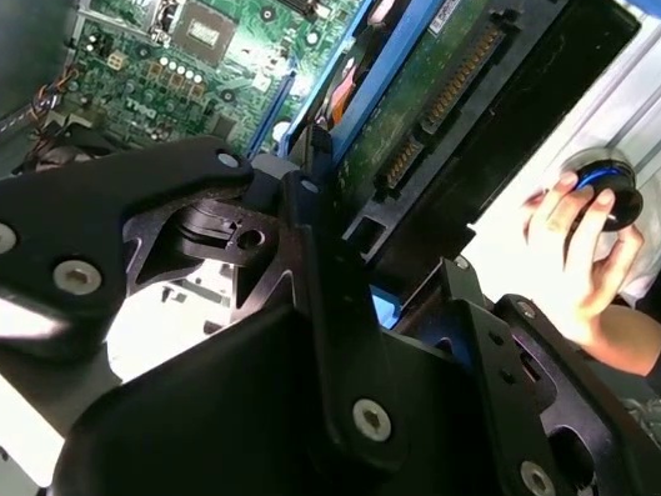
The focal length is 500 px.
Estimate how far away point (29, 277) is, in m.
0.064
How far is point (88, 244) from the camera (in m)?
0.073
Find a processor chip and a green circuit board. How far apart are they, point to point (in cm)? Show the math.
Processor chip: at (204, 31), depth: about 38.9 cm
Green circuit board: at (213, 83), depth: about 41.2 cm
Offset across the image: about 3.5 cm
Depth offset = 41.2 - 38.9 = 2.3 cm
Straight-line distance = sqrt(offset across the image^2 + depth offset^2) = sqrt(3.5^2 + 2.3^2) = 4.2 cm
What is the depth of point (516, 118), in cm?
11.3
